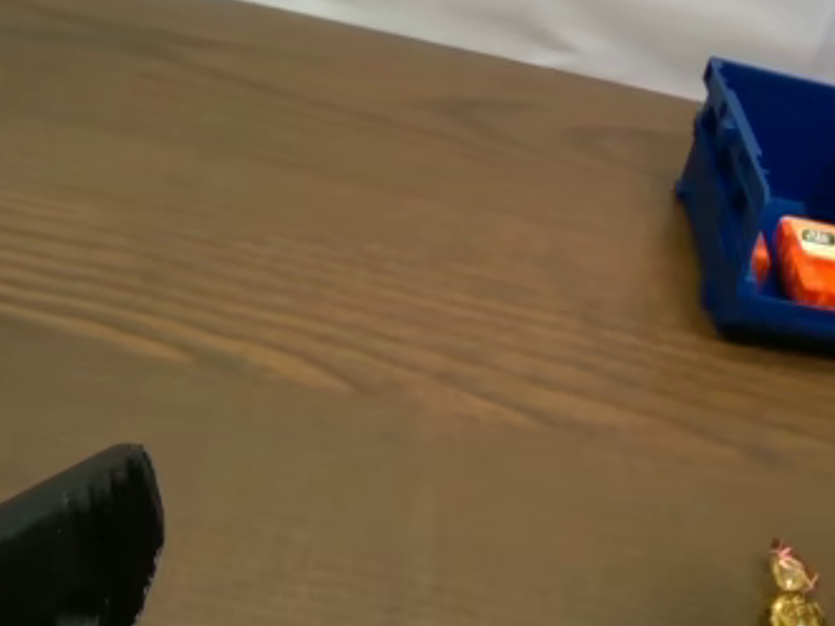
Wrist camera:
<question>How do I reposition the tool tip sideways and up or down so it's aimed at the gold candy at pixel (793, 604)?</question>
<answer>Right by 0.077 meters, then down by 0.164 meters.</answer>
<question>With 0.3 meters more along my pointing direction, would I still be short of the gold candy at pixel (793, 604)?</question>
<answer>Nope.</answer>
<question>How much farther forward along the gripper's axis is the orange box at pixel (821, 276) than the fingertips?</question>
<answer>Approximately 0.277 meters.</answer>
<question>If I wanted my jaws lined up with the orange box at pixel (821, 276), how far would I slide sideways?</question>
<answer>Right by 0.120 meters.</answer>
